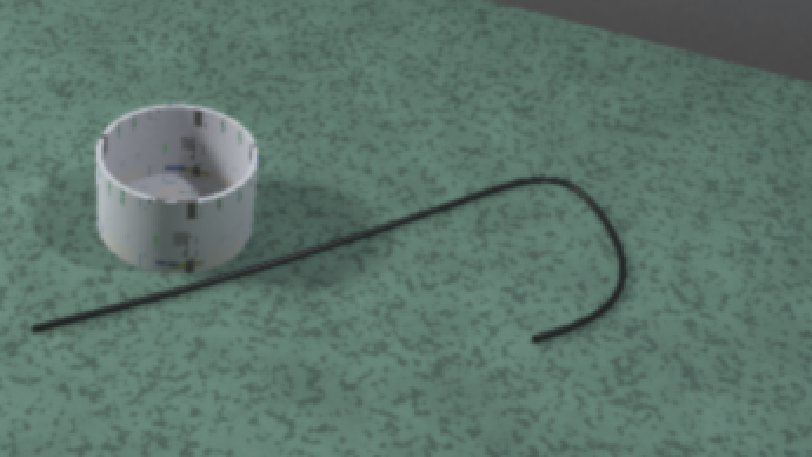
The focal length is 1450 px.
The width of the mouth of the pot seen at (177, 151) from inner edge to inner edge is 0.115 m.
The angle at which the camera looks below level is 39°.
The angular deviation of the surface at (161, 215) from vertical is 0°.
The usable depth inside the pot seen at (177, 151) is 0.066 m.
